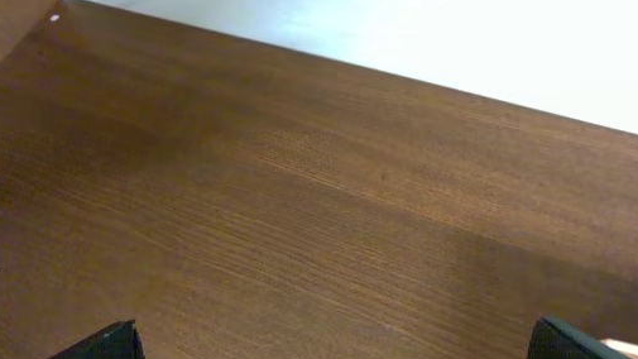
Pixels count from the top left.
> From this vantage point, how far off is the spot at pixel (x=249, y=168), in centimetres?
40.7 centimetres.
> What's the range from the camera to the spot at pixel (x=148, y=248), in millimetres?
The camera is 378 millimetres from the spot at pixel (x=148, y=248).
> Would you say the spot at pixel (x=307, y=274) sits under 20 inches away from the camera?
Yes
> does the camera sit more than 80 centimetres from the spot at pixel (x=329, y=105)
No
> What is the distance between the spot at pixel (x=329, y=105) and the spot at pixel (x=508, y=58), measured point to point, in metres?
0.178 metres or so.
